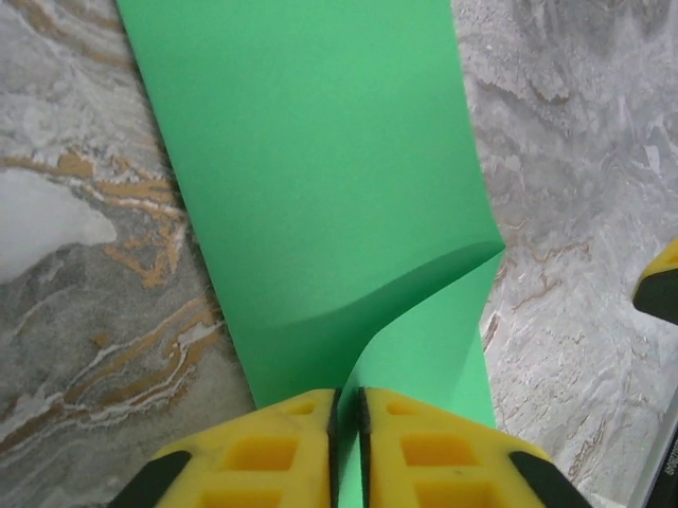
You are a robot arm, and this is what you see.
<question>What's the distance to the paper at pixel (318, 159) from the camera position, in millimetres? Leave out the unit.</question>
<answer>109</answer>
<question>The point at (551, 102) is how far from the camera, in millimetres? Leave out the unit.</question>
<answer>196</answer>
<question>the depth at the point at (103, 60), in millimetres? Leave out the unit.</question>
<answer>79</answer>
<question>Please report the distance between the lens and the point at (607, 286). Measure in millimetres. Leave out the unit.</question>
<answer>245</answer>
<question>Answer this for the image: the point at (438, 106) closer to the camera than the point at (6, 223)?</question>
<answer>No.</answer>
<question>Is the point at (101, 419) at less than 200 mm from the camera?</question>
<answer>Yes.</answer>
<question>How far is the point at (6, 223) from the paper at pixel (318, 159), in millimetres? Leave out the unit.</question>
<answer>67</answer>
